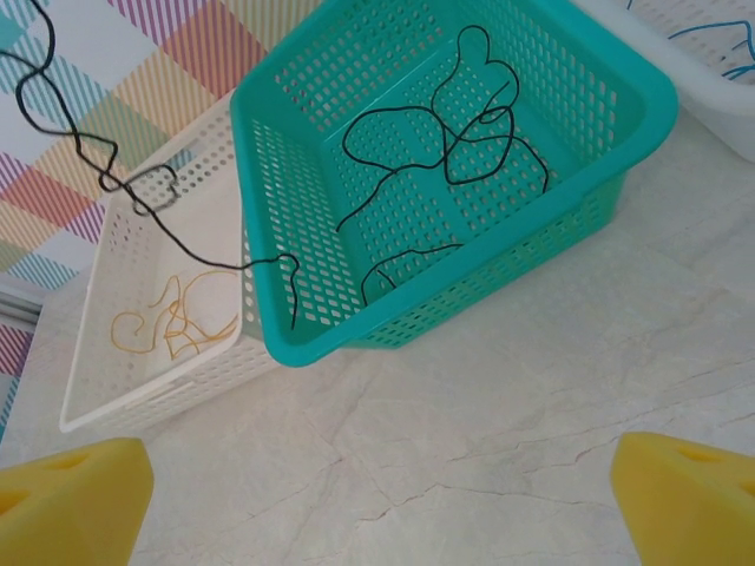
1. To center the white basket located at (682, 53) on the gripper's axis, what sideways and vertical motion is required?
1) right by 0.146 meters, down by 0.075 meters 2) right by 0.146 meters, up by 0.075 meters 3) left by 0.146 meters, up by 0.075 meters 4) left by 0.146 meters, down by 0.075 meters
2)
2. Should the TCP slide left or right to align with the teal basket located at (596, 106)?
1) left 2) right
2)
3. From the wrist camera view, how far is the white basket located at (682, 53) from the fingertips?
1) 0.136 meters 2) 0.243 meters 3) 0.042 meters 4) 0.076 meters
2)
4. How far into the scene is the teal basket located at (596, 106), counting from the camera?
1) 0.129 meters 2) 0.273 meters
2)
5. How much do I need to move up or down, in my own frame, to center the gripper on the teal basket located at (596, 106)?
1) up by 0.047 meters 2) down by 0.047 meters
1)
